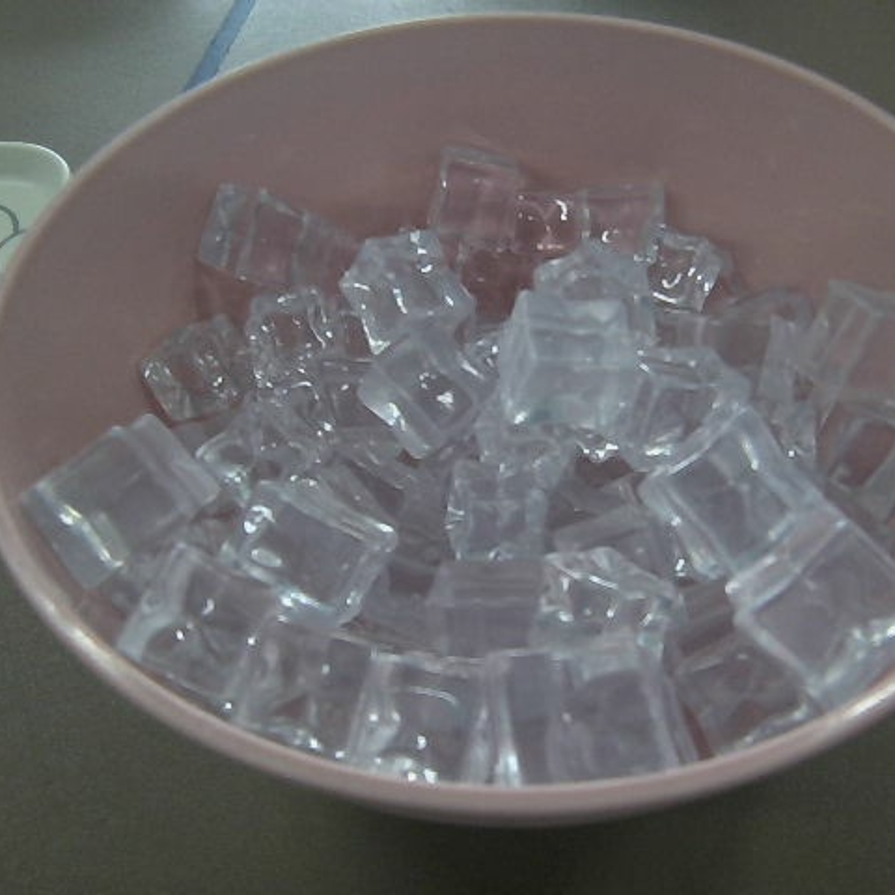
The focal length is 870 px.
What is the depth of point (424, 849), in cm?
19.5
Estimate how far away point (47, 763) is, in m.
0.207
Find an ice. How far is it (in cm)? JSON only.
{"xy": [133, 489], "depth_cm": 15.0}
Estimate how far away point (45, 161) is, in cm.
33.4
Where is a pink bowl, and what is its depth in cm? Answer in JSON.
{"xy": [780, 163], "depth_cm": 20.8}
